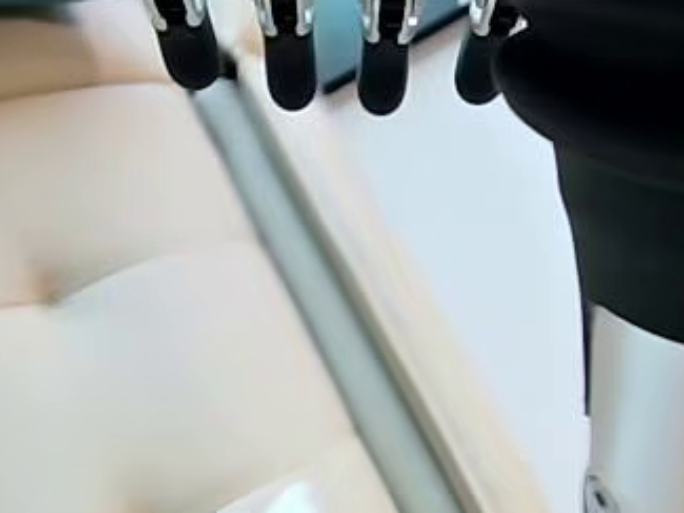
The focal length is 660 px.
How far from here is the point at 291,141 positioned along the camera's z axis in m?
0.655

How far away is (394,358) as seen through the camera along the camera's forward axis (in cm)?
57.7

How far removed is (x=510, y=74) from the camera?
0.066 metres

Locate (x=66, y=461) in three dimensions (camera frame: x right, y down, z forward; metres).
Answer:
(-0.189, 0.140, 0.455)

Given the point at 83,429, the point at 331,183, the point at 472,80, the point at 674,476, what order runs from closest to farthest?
the point at 674,476 < the point at 472,80 < the point at 83,429 < the point at 331,183

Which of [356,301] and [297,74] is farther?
[356,301]

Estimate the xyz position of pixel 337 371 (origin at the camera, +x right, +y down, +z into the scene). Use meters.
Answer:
(-0.004, 0.095, 0.549)

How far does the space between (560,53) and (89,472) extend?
0.469 m

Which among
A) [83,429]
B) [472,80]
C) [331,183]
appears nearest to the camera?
[472,80]

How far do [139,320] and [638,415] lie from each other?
474 mm

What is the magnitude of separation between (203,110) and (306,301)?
0.706 ft

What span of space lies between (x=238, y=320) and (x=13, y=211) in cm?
19.8

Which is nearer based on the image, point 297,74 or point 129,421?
point 297,74

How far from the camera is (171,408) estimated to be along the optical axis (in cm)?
48.6

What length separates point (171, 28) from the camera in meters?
0.158

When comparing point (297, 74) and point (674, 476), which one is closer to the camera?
point (674, 476)

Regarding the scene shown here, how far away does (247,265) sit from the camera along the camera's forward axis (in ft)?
1.829

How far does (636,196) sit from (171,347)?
477mm

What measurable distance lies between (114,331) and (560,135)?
483mm

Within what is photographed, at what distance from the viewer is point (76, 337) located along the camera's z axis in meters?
0.491

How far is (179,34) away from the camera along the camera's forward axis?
161mm

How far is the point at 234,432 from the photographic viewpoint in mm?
490

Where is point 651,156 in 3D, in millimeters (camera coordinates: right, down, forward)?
(27, -9, 57)
